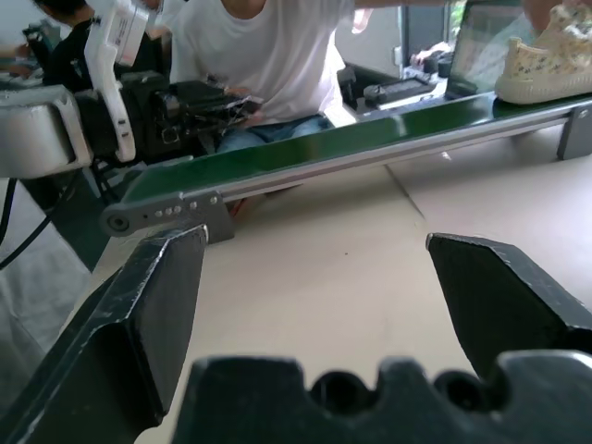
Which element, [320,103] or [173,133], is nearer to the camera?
[173,133]

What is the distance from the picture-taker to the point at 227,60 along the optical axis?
3.282ft

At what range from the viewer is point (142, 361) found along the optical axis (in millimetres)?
61

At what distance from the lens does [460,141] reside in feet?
1.194

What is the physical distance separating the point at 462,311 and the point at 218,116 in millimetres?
296

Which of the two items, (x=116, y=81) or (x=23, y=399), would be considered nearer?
(x=23, y=399)

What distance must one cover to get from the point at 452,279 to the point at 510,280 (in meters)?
0.023

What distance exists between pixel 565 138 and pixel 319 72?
0.713 metres

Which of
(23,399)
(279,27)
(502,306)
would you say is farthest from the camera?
(279,27)

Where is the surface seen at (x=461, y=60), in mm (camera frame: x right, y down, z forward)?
(389, -365, 839)

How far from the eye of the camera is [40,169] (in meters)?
0.267

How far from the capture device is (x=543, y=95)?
38.2 centimetres

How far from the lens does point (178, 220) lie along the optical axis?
0.383 metres

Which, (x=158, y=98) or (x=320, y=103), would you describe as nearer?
(x=158, y=98)

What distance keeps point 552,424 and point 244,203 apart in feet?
1.521

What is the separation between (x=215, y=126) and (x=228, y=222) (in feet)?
0.367

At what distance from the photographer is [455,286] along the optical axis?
9.2 cm

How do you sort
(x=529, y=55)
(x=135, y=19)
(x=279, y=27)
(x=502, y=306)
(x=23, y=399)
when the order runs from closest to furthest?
(x=23, y=399) → (x=502, y=306) → (x=135, y=19) → (x=529, y=55) → (x=279, y=27)

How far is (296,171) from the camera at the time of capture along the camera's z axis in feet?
1.163

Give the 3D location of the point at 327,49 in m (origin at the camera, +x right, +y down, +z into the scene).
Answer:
(0.097, -0.464, 0.999)

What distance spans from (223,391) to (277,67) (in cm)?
105.4

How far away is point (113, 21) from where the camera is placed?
259 mm

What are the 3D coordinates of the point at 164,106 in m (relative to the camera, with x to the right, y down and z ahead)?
(-0.107, -0.093, 0.303)
